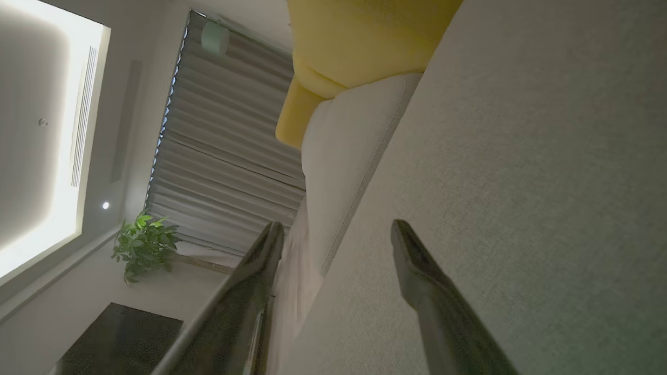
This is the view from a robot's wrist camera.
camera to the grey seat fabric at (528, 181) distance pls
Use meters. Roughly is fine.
Around 0.16m.
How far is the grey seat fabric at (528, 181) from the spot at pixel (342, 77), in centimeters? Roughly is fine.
Roughly 123cm.
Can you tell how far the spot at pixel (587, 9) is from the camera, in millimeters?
168mm from the camera.
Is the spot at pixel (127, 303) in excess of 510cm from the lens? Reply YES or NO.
NO
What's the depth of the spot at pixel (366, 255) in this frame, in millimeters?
Roughly 314mm from the viewpoint.
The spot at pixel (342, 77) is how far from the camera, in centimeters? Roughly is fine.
The spot at pixel (342, 77) sits about 128cm away.
